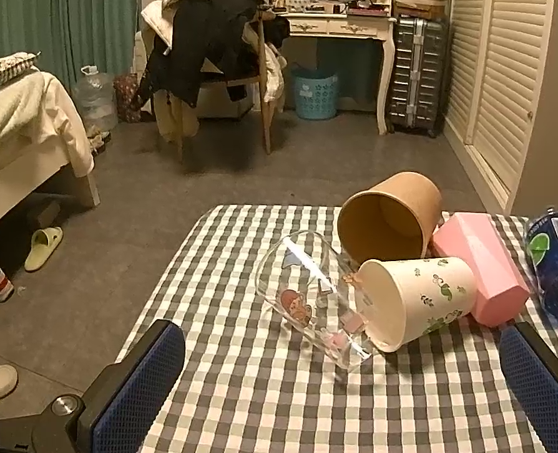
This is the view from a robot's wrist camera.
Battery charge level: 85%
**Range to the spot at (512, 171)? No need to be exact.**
1207 millimetres

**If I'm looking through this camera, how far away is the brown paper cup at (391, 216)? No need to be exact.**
383 millimetres

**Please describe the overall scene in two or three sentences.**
A table covered with a checked cloth stands in a room with a dark grey floor, and a clear cup, a brown cup, a patterned cream cup and a pink faceted object lie on it. Two dark gripper fingers with blue pads appear at the lower edges of the view. Behind the table are a chair draped with clothing, a white desk, a blue basket, a suitcase and part of a bed.

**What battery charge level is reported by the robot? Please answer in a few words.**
85 percent

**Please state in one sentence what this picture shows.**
The picture shows several cups lying on their sides on a checked tablecloth, with a gripper in the foreground and a bedroom in the background.

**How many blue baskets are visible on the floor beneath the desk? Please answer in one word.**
One

